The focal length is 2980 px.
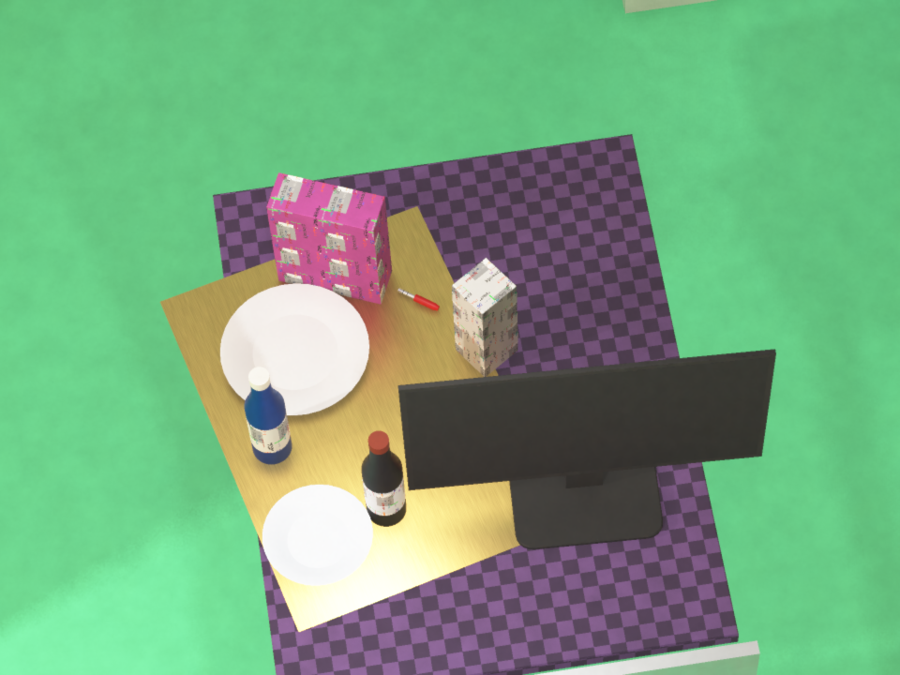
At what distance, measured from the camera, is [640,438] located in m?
4.296

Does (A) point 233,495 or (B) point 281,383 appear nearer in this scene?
(B) point 281,383

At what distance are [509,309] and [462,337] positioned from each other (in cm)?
10.9

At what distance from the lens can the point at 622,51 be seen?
5.595m

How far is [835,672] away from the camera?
499.3 cm

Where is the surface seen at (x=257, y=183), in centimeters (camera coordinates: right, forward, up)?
(-35.5, 548.3, 28.4)

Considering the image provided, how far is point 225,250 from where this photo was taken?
4670 millimetres

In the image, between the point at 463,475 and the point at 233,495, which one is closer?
the point at 463,475

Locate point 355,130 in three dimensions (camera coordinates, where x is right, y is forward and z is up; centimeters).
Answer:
(-17.5, 553.0, 38.4)

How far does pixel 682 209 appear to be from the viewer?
5.428 meters

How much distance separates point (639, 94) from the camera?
5.549 metres

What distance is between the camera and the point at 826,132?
18.033 ft

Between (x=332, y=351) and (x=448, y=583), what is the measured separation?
0.427 m

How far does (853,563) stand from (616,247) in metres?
0.806

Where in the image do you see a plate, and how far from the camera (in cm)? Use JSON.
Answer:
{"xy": [317, 534], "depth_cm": 442.8}

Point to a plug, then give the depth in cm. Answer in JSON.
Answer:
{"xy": [420, 300], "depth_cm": 460.4}

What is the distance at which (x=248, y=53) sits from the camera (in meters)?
5.618

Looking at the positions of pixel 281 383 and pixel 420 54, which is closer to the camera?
pixel 281 383

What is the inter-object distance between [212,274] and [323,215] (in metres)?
0.995
